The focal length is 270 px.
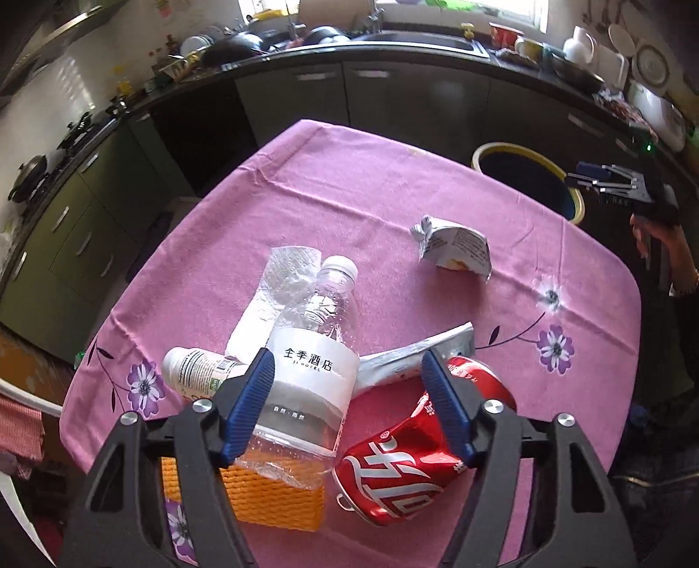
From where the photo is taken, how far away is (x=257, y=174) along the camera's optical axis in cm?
32.2

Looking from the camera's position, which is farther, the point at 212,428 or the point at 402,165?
the point at 402,165

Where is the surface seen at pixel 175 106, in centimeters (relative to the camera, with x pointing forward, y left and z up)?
(77.8, 73.3, 76.7)

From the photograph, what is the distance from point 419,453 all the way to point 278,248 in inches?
8.24

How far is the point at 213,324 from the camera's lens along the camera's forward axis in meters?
0.24

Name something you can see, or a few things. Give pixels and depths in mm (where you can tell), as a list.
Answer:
- sink (420, 39)
- bin (528, 153): 407 mm
- silver wrapper (420, 353)
- clear plastic bottle (313, 349)
- crushed red cola can (403, 471): 108 mm
- paper towel (278, 288): 236 mm

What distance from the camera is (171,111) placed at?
2.618 ft

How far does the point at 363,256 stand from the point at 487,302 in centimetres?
12.5

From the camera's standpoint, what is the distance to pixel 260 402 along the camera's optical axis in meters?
0.10

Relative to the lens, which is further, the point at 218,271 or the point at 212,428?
the point at 218,271

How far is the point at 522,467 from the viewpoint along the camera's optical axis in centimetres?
14.4

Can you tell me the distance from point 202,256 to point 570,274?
419mm

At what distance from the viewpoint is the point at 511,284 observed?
224mm

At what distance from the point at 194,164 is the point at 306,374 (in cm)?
138.5

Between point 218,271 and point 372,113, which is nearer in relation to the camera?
point 218,271

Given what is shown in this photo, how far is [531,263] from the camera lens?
0.763 ft

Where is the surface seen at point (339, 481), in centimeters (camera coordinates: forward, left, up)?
(11.8, 0.4, -10.5)

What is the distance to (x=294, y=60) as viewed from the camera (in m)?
0.57
